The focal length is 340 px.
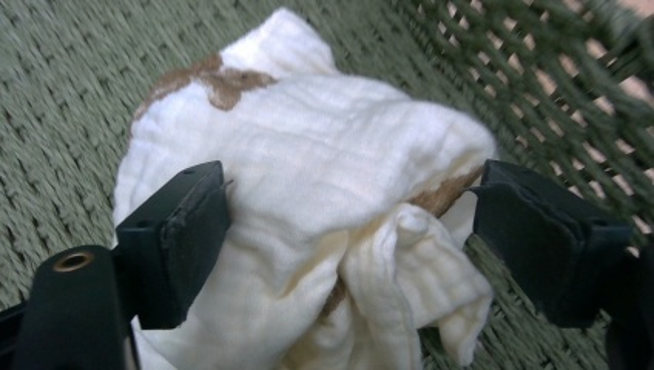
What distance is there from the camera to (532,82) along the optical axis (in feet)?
0.36

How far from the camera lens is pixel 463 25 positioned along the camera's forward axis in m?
0.12

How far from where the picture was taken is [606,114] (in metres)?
0.09

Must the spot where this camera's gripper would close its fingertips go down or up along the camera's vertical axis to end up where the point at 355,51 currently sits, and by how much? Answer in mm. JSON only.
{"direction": "up", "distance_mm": 66}

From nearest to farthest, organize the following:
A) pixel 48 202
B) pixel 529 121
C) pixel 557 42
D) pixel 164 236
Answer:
pixel 164 236
pixel 557 42
pixel 529 121
pixel 48 202

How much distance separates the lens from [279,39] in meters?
0.13

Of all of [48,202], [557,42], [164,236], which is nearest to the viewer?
[164,236]

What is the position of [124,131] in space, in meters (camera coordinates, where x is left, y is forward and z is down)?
(0.089, 0.146, -0.023)

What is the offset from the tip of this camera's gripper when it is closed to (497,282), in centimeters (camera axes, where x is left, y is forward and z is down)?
(-5.6, 1.7, 3.2)

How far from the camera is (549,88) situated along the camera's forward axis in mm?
104

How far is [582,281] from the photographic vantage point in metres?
0.07

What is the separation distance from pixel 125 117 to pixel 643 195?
190mm

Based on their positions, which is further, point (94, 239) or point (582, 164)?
point (94, 239)

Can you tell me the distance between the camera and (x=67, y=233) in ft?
0.45

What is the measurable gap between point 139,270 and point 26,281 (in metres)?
0.11

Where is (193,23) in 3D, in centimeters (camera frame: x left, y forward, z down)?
(6.1, 15.4, -7.5)

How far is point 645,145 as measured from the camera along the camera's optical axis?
3.43 inches

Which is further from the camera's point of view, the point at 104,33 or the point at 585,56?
the point at 104,33

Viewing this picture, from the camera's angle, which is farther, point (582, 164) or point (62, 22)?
point (62, 22)

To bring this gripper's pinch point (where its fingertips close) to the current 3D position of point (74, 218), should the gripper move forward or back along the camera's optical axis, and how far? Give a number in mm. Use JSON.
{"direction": "forward", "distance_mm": 27}

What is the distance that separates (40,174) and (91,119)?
0.03m

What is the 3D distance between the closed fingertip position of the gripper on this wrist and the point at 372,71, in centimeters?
6.6

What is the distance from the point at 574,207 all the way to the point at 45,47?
0.21m

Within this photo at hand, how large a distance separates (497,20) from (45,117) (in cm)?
18.7

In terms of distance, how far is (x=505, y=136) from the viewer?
5.26 inches

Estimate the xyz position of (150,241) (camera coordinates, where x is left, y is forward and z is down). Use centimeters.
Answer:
(3.5, 6.7, 1.1)
